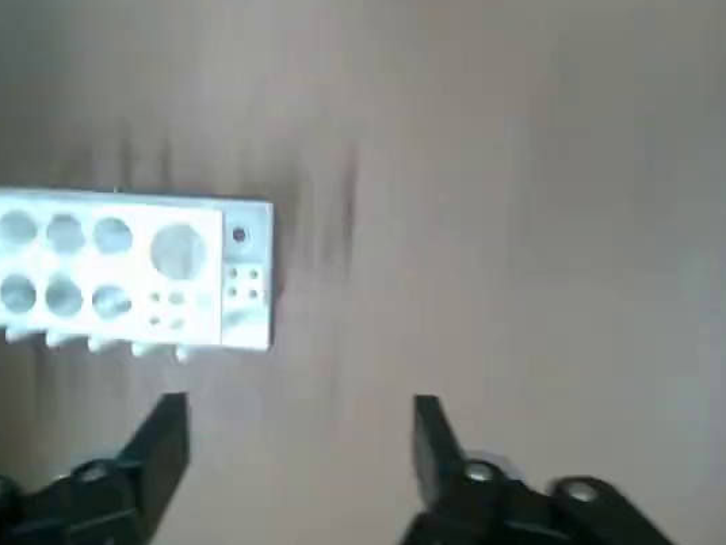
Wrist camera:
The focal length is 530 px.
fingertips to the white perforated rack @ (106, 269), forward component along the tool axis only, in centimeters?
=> The white perforated rack @ (106, 269): 12.1 centimeters.
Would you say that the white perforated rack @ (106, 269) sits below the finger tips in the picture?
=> No.
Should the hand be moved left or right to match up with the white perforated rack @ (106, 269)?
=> Left, that's it.
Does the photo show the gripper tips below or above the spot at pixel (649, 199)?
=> In the photo, the gripper tips are below the spot at pixel (649, 199).
